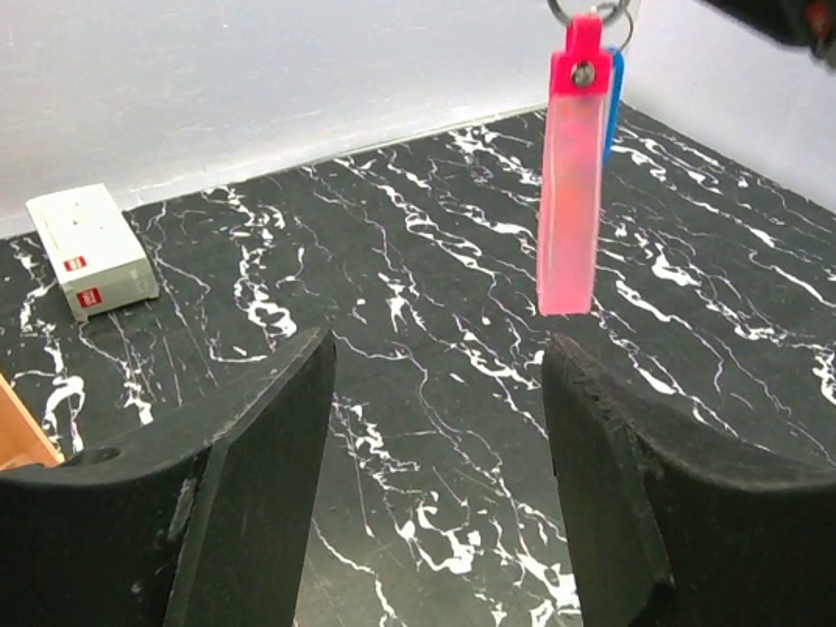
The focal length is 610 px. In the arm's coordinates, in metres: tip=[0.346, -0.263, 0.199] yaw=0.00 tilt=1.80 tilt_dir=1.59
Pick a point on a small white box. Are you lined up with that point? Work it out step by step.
Small white box: pixel (92, 250)
Going straight down, the gripper lands: below the image
Gap right in the image ≈ -0.219 m
Gap up in the image ≈ 0.224 m
Image right, in the arm's axes = (cos(yaw), sin(yaw)) = (cos(0.00), sin(0.00)) = (1.000, 0.000)
Image up, in the arm's axes = (-sin(yaw), cos(yaw)) = (0.000, 1.000)
Move = gap right · image right + gap up · image up = -0.219 · (1.000, 0.000) + 0.224 · (0.000, 1.000) = (-0.219, 0.224) m
New position = tip + move = (0.346, -0.263) + (-0.219, 0.224) = (0.127, -0.039) m
Distance to move = √((-0.219)² + 0.224²) = 0.313 m
Lined up (within 0.02 m)? 0.313 ≥ 0.02, so no
